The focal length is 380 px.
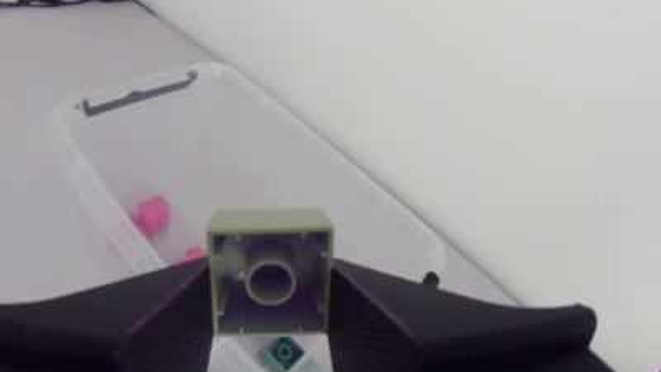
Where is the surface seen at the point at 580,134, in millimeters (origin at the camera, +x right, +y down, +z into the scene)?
(346, -63, 428)

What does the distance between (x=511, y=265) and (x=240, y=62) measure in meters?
0.608

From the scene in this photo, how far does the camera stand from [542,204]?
49.7 centimetres

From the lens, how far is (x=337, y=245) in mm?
338

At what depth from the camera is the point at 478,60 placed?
0.466m

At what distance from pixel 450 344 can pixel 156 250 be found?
0.387 meters

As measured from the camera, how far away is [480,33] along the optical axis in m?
0.448

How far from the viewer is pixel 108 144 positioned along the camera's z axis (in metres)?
0.287

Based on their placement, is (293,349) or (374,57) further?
(374,57)

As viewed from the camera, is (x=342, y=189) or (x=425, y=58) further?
(x=425, y=58)

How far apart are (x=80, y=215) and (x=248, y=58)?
0.435 meters

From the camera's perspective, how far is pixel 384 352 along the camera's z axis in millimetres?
58

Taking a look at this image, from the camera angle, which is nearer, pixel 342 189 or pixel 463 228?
pixel 342 189

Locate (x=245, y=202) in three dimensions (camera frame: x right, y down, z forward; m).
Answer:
(-0.088, 0.018, 0.383)

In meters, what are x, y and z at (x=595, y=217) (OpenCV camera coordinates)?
(0.397, 0.051, 0.455)

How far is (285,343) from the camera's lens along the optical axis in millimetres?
345

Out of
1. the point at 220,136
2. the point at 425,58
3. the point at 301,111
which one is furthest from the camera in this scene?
the point at 301,111

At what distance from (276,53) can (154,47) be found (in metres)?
0.251

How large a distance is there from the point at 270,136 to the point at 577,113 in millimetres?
402

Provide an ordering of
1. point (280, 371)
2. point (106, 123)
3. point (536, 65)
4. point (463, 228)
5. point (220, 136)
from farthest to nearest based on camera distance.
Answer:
point (463, 228) → point (536, 65) → point (220, 136) → point (280, 371) → point (106, 123)

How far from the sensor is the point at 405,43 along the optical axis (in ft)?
1.673

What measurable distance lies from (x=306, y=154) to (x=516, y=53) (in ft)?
1.071

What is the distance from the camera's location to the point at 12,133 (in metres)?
0.369
